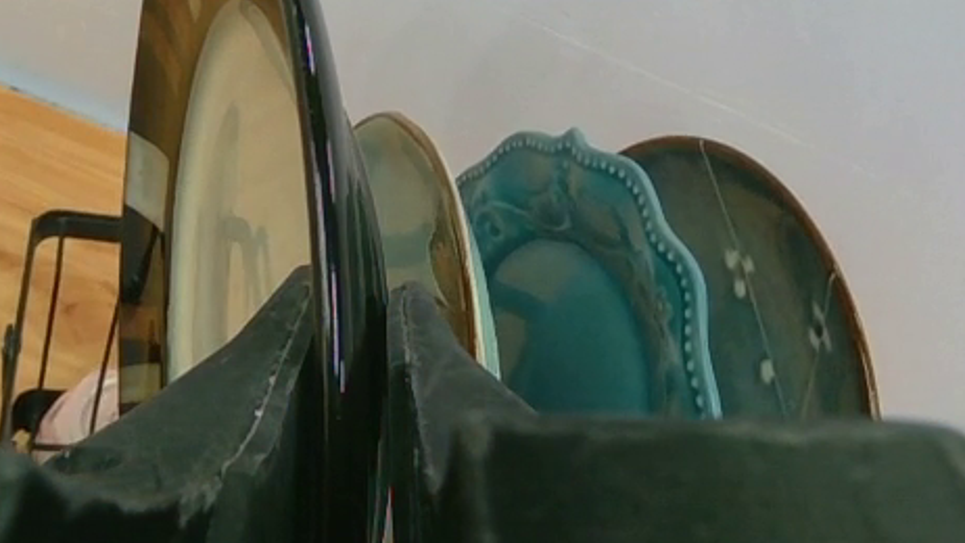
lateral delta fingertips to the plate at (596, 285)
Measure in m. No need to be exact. 0.07 m right
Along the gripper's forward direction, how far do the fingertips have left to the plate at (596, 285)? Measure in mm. 76 mm
